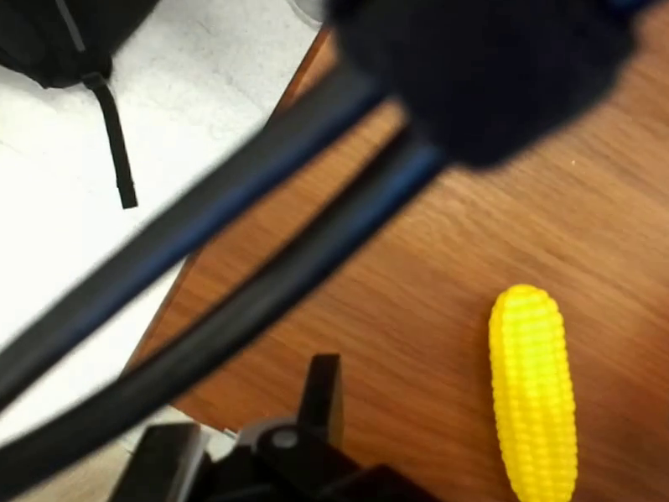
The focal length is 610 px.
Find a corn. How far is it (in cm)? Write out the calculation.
Pixel: (534, 394)
Opposite edges: (493, 399), (573, 393)
Size in pixels = √((573 − 493)² + (399 − 393)²) = 80 px
True size ≈ 3.0 cm
Distance from the camera = focal length × true size / size in pixels = 610 × 3.0 / 80 = 22.9 cm
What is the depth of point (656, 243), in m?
0.255
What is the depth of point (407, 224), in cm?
25.4
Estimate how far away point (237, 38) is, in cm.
103.6
